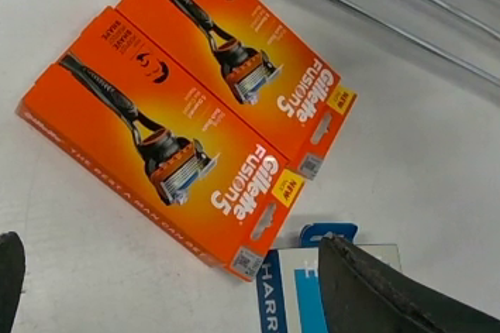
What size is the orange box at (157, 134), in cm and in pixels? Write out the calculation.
Actual size ≈ 19.6 cm
Edges: (61, 57), (278, 231)
Size in the image = √((278 - 61)² + (231 - 57)²) = 278 px
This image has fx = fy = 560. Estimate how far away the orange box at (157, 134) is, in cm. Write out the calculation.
Distance from the camera = focal length × actual size / size in the image = 560 × 19.6 / 278 = 39.5 cm
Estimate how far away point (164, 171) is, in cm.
37.8
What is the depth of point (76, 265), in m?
0.36
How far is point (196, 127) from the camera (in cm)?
39.6
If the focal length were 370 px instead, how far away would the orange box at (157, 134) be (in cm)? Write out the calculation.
Distance from the camera = focal length × actual size / size in the image = 370 × 19.6 / 278 = 26.1 cm
